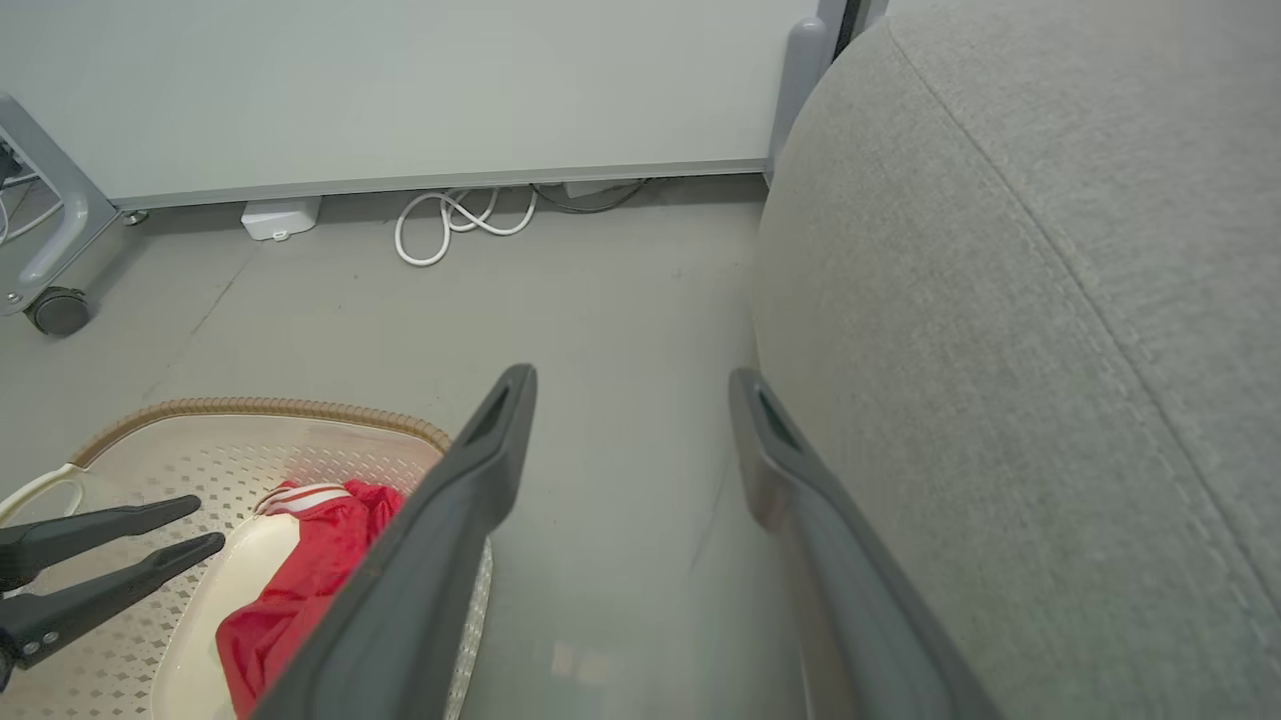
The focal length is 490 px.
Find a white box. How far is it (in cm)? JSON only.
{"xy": [280, 219], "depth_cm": 69.1}
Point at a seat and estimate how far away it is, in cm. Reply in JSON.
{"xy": [1052, 299], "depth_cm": 13.5}
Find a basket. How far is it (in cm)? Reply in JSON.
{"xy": [260, 411], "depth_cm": 33.5}
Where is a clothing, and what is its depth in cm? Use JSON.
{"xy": [299, 580], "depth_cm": 34.9}
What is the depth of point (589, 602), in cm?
39.6
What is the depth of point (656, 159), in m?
0.633
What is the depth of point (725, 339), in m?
0.557
